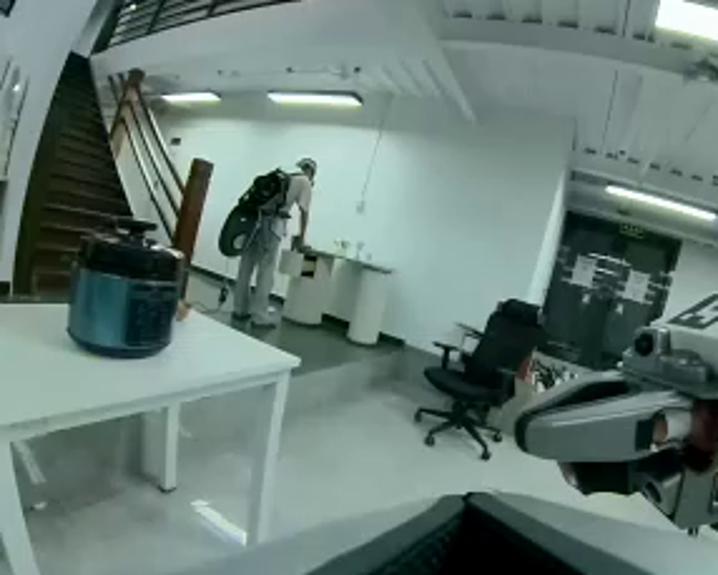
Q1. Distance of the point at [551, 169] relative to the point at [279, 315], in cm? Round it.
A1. About 304cm

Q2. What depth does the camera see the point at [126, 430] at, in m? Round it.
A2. About 1.53m

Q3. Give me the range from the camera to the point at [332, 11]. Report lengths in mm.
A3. About 2921mm

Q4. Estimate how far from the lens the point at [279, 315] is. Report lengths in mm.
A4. About 3990mm

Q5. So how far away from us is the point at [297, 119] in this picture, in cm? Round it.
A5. About 459cm

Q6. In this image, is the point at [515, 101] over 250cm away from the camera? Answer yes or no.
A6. Yes

